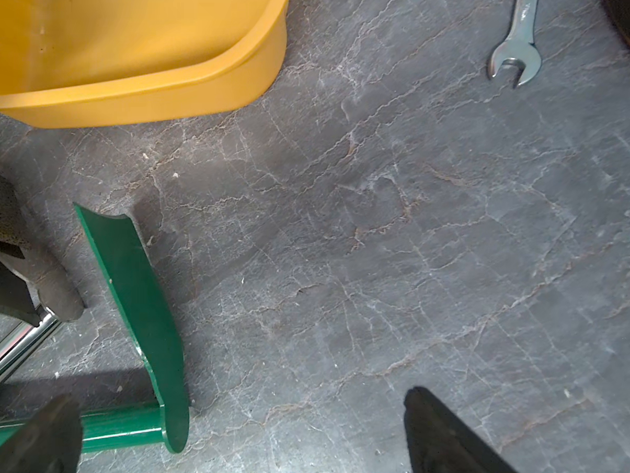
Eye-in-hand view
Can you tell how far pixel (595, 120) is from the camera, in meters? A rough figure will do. Maybe 0.22 meters.
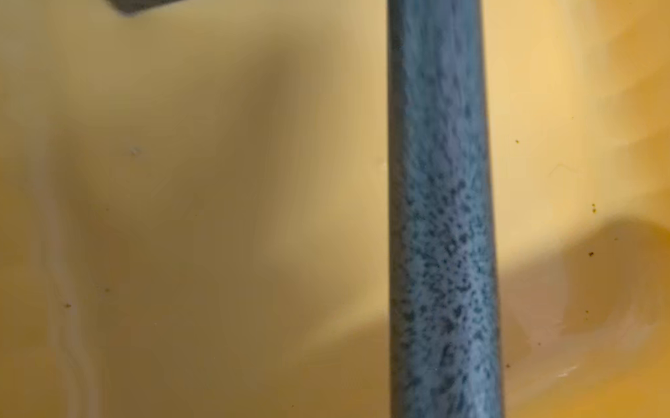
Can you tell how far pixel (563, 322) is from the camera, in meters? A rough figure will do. Maybe 0.17 meters.
